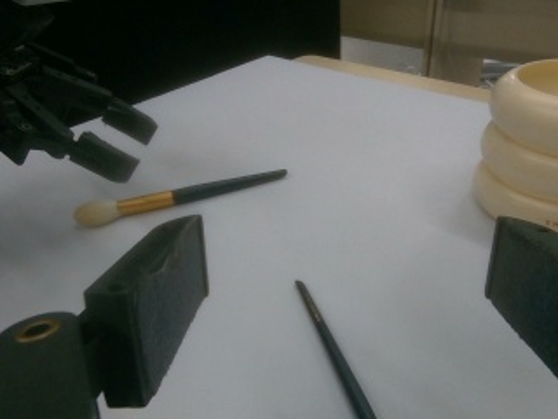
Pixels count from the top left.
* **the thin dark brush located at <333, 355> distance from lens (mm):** 203
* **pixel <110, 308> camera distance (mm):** 66
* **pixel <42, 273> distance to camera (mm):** 294
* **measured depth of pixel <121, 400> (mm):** 71
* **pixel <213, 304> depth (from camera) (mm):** 249
